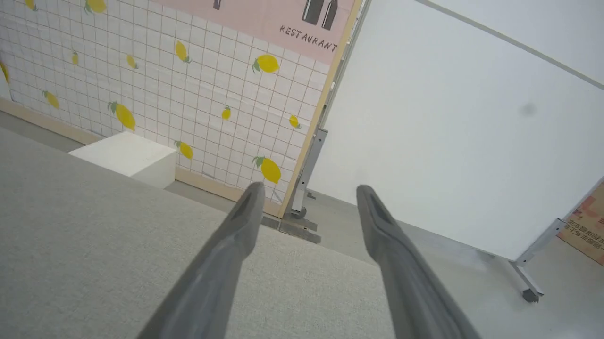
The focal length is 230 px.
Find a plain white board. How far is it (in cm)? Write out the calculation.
Pixel: (448, 141)
Edges: (434, 232), (503, 41)
Apparent size = √((503 − 434)² + (232 − 41)²) = 203 px
Physical size ≈ 81.1 cm
Depth = focal length × physical size ÷ apparent size = 230 × 81.1 ÷ 203 = 91.9 cm
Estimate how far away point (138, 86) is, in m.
0.800
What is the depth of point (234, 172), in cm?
89.6
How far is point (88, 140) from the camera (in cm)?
93.3
